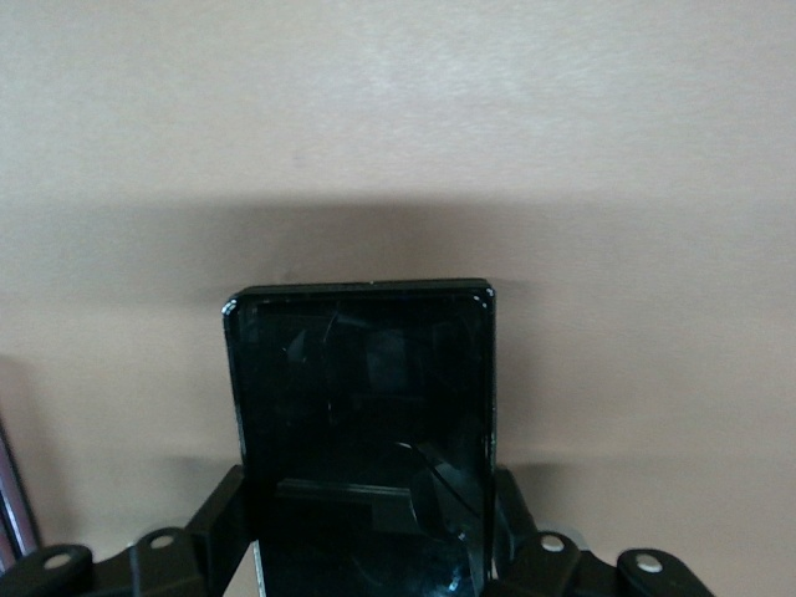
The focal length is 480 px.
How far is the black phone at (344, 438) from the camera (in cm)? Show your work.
True span ≈ 6.9 cm
Edges: (240, 438), (494, 438)
Span in the image = 494 - 240 = 254 px
Distance from the camera = focal length * true span / span in the image = 480 * 6.9 / 254 = 13.0 cm
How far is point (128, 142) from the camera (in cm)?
12.5
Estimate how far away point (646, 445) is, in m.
0.14
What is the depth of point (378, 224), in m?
0.13
